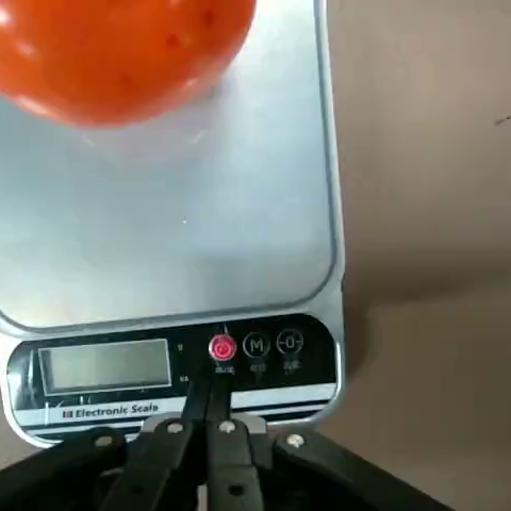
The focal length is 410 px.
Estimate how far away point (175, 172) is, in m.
0.16
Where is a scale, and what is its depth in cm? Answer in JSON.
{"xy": [160, 235], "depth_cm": 15.8}
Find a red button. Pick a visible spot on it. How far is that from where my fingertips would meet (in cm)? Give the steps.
Where the fingertips would meet: at (214, 395), depth ≈ 15.6 cm
Red button: at (221, 348), depth ≈ 17.9 cm
Forward = object depth - fingertip depth = 17.9 - 15.6 = 2.3 cm
Right of the fingertips ≈ 0.2 cm
Down from the fingertips ≈ -1.3 cm
Distance = sqrt(forward^2 + right^2 + down^2) = sqrt(2.3^2 + 0.2^2 + (-1.3)^2) = 2.6 cm
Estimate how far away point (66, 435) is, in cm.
17.9
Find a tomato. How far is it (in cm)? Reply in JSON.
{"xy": [96, 53], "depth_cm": 9.5}
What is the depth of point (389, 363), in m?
0.20
